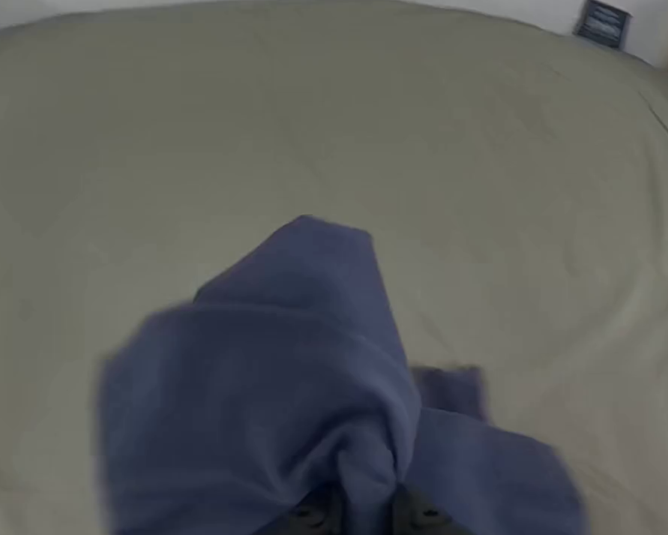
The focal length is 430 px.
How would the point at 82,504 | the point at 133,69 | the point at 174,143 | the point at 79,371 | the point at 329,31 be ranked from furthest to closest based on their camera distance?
the point at 329,31
the point at 133,69
the point at 174,143
the point at 79,371
the point at 82,504

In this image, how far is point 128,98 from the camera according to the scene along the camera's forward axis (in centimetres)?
46.2

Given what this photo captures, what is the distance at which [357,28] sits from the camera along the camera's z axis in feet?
2.198

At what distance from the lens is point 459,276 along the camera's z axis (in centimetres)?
31.4

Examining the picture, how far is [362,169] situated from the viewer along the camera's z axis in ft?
1.276

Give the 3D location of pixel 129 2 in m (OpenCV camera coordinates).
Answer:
(-0.510, -0.658, 0.854)

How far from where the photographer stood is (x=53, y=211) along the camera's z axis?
1.086 feet

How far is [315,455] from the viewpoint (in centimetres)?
10.4

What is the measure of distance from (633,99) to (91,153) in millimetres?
882

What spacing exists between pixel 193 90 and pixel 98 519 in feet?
1.490

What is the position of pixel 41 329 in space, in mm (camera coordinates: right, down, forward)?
(-209, 38, 257)

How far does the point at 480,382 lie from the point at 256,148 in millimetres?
291

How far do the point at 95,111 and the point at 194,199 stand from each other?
23.3 cm

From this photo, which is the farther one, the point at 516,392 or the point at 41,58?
the point at 41,58

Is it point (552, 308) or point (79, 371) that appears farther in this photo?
point (552, 308)

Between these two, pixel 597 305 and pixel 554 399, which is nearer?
pixel 554 399

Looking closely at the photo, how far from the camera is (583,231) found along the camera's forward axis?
36.8cm

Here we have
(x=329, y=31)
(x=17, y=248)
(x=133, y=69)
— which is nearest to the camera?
(x=17, y=248)

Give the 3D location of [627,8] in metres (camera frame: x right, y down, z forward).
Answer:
(0.836, -0.804, 0.915)

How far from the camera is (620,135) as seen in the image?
52.7cm

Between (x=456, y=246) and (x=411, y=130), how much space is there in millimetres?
173

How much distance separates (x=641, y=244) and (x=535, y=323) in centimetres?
20.1

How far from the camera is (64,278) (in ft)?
0.940
